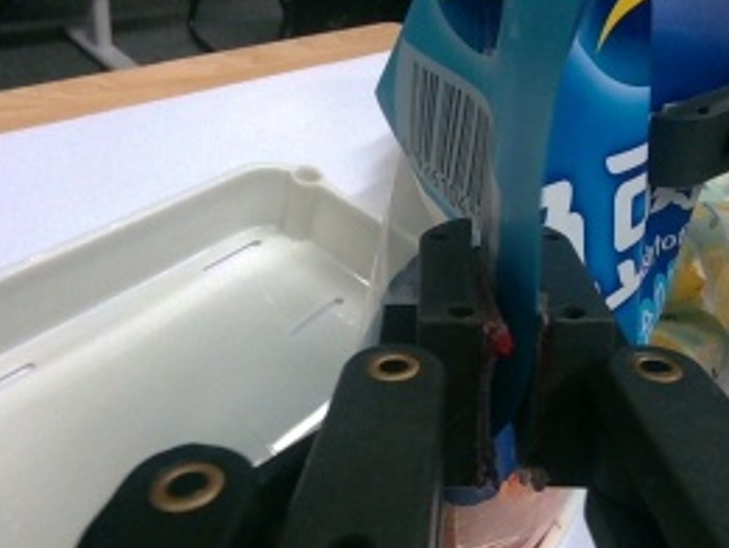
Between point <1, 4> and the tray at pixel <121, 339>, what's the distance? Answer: 204.5 centimeters
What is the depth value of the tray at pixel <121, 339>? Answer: 26.1 centimeters
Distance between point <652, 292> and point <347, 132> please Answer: 29.9 centimeters
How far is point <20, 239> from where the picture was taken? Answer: 29.9 centimeters
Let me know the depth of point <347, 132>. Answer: 43.3 centimeters
